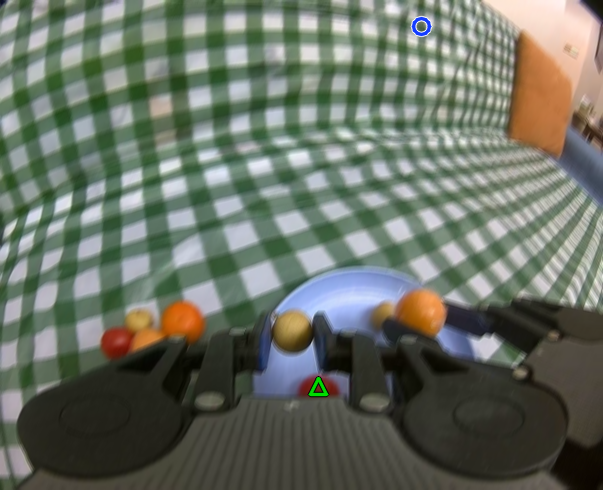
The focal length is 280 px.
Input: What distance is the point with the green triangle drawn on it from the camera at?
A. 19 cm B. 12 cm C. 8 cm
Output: A
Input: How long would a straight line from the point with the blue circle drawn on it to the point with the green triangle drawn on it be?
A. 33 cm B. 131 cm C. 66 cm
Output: C
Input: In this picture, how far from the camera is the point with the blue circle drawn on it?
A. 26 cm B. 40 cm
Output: B
